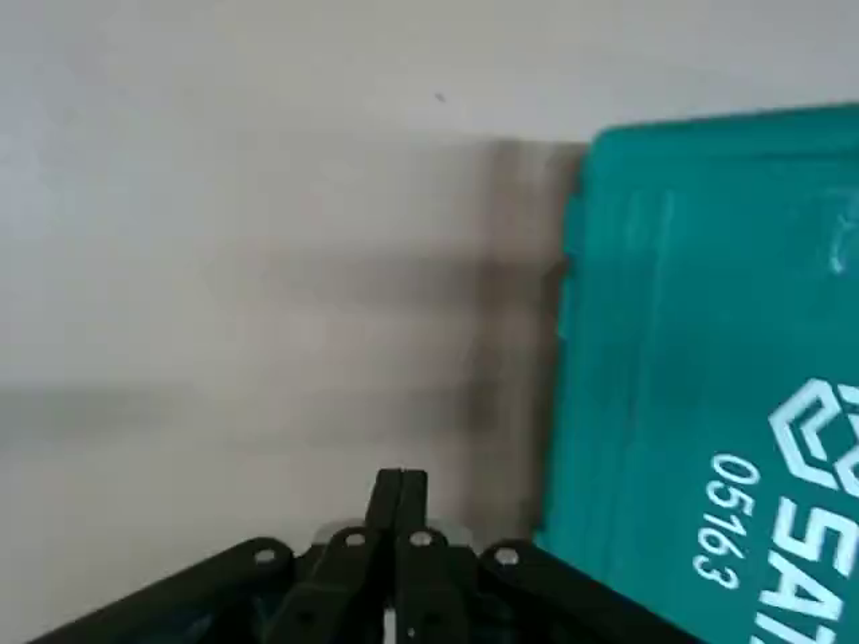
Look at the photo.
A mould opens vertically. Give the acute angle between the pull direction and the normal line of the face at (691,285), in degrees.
72 degrees

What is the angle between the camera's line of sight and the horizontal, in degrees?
66 degrees

